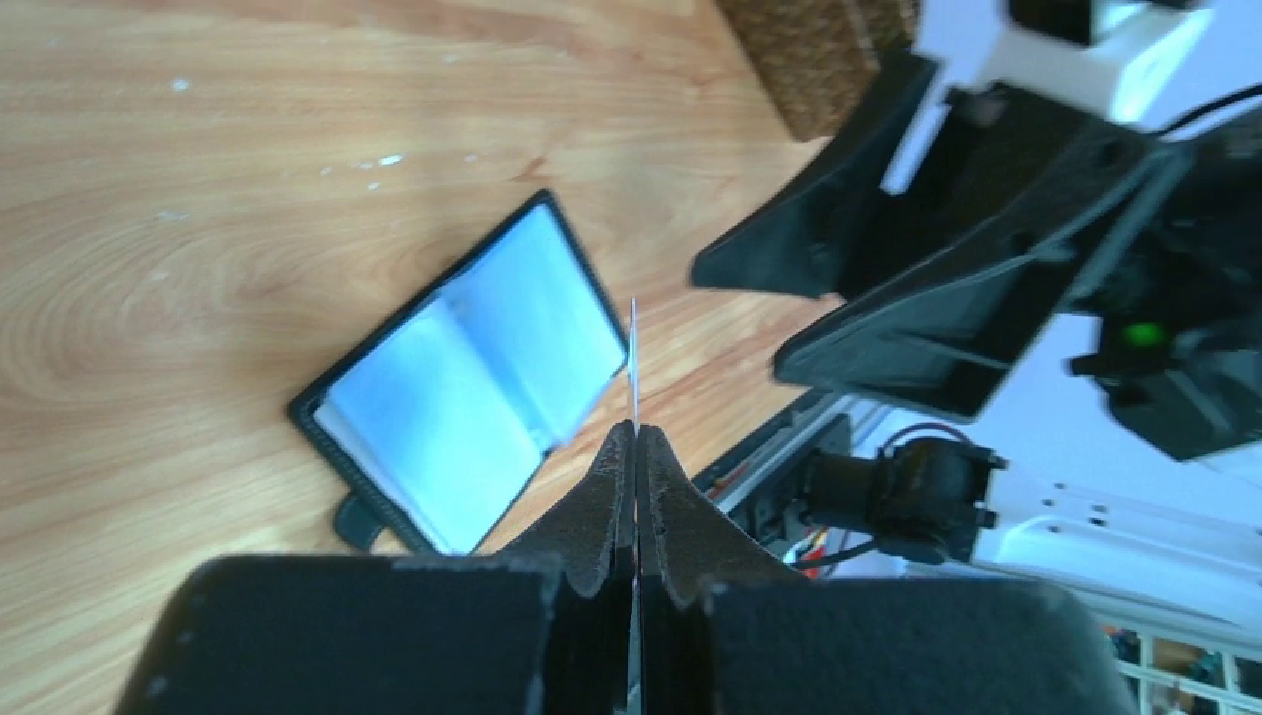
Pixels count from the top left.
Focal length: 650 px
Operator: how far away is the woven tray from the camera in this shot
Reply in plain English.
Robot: I'd say 16 inches.
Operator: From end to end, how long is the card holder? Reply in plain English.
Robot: Around 6 inches, longest side.
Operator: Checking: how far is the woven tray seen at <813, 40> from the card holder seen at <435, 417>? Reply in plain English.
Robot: Close to 13 inches.
